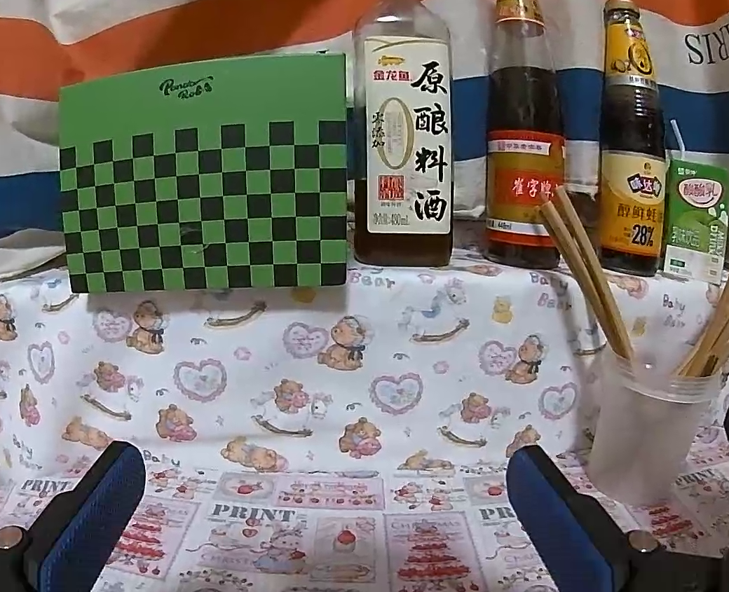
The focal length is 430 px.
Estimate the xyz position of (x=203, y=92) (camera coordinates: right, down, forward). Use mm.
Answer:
(-85, -112, 204)

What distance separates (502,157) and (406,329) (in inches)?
5.84

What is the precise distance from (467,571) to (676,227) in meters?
0.34

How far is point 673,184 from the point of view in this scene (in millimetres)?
316

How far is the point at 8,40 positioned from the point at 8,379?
0.28 metres

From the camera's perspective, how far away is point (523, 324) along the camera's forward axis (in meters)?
0.29

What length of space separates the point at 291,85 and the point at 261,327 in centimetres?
14.7

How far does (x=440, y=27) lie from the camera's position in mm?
262

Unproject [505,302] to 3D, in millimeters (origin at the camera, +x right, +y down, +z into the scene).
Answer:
(95, 3, 279)

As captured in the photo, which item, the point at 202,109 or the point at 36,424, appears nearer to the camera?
the point at 202,109

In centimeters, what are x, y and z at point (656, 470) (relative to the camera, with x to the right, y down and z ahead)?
(20.7, 11.5, 23.1)

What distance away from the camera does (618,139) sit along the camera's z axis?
29.5 cm

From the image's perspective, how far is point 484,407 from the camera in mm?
298

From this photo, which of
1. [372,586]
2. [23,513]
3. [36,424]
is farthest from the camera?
[36,424]

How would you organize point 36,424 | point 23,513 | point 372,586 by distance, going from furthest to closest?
1. point 36,424
2. point 23,513
3. point 372,586

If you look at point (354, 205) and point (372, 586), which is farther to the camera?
point (354, 205)

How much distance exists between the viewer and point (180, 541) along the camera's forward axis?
209 mm

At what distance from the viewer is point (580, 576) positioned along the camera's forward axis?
0.06m

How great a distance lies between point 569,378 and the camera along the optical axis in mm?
302

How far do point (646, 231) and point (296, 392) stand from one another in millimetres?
303

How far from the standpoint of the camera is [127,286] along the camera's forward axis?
0.23 m

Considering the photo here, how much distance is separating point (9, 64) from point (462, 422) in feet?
1.48

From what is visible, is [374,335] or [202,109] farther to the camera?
[374,335]
